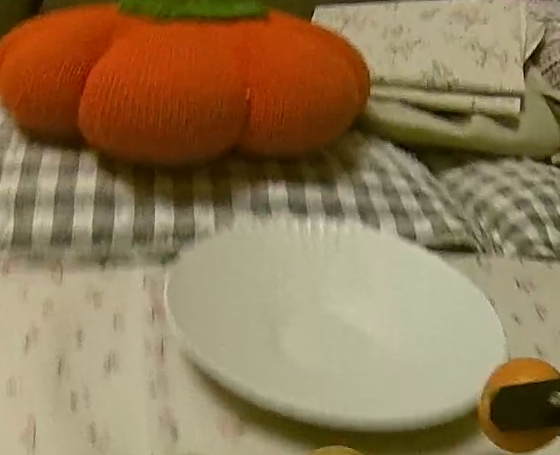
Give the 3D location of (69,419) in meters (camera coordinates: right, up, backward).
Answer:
(-0.115, -0.097, -0.278)

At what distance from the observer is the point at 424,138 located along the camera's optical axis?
0.652 meters

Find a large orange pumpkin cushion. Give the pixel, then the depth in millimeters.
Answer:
(179, 77), 408 millimeters

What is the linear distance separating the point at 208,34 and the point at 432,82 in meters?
0.295

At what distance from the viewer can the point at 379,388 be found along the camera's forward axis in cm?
31.9

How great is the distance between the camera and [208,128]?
16.57 inches

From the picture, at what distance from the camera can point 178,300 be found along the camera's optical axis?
0.329 m

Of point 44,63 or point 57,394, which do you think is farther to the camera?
point 44,63

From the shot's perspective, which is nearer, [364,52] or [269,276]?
[269,276]

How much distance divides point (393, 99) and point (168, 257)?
1.179 feet

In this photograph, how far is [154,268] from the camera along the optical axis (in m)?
0.412

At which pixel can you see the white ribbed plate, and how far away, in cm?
[267, 299], 38.2 cm

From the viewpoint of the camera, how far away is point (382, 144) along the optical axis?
626 mm

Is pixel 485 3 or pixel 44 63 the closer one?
pixel 44 63

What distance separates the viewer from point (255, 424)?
0.294 metres

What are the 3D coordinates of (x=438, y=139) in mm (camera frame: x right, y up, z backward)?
(182, 107, -646)

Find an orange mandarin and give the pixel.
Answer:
(522, 378)

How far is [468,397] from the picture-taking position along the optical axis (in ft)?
0.925

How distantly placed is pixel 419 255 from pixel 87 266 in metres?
0.246

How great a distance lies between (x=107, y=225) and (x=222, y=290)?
11.1 centimetres
